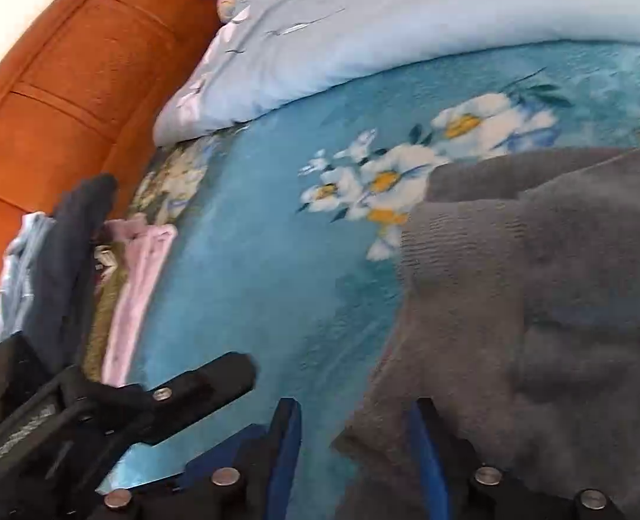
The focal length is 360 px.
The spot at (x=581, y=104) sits 17.9 centimeters from the camera.
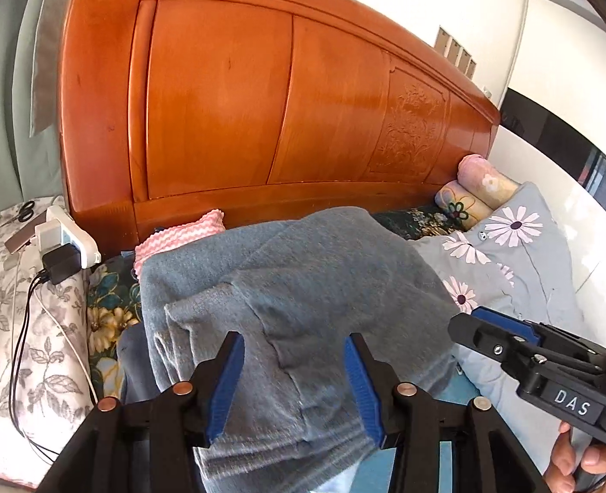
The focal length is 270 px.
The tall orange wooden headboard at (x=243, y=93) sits 40.3 centimeters from the camera.
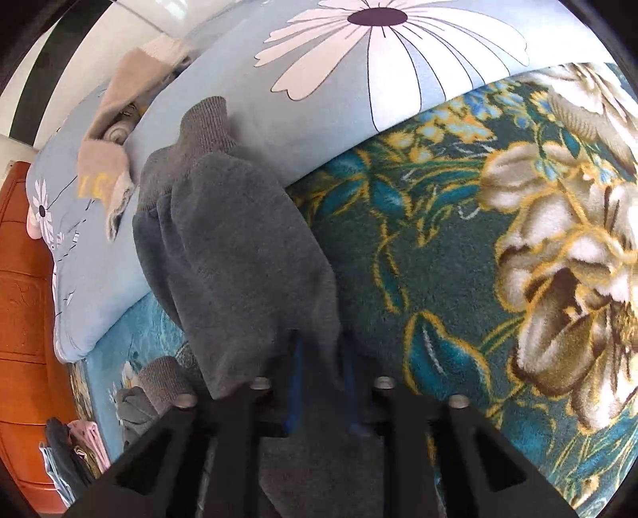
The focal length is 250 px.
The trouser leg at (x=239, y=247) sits 11.9 centimeters from the camera.
